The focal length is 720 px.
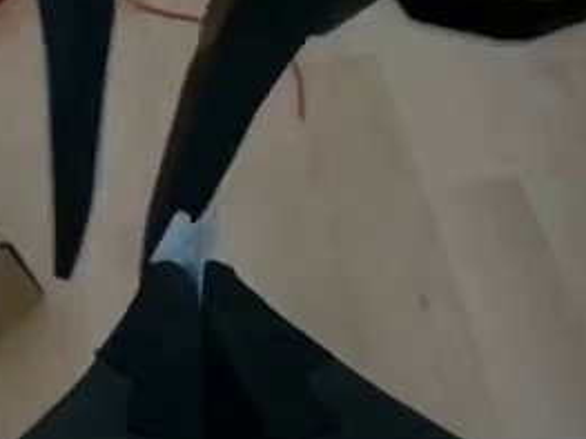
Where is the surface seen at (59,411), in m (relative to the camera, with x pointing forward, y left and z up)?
(0.060, 0.020, -0.017)

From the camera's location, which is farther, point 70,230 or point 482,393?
point 482,393

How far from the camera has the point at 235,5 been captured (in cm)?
12.9

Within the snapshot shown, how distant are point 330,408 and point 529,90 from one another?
1.185ft

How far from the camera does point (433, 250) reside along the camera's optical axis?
1.160 feet

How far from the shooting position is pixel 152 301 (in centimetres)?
8.7

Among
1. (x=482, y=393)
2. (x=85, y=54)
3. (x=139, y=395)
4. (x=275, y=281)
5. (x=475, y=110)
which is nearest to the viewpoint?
(x=139, y=395)

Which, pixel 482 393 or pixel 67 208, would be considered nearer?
pixel 67 208

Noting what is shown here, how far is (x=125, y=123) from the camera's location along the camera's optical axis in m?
0.411

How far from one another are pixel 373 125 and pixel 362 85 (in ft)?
0.096

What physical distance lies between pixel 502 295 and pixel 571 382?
4.3 cm

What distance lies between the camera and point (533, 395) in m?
0.316

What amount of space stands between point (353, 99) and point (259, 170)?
0.067 metres

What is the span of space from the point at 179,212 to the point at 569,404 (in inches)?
9.11

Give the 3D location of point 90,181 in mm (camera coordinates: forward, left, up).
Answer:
(129, 37, 7)

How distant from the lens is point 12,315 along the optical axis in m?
0.341

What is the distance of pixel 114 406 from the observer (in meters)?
0.062

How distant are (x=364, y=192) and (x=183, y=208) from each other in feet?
0.804

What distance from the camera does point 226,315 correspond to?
0.086m

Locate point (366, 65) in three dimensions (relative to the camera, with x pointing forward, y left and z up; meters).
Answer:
(0.418, -0.039, 0.087)

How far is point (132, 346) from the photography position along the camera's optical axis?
0.075 metres

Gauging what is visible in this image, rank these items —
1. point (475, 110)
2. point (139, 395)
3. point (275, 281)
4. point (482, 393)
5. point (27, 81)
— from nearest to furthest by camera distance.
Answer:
point (139, 395)
point (482, 393)
point (275, 281)
point (475, 110)
point (27, 81)

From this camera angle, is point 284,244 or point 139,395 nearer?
point 139,395
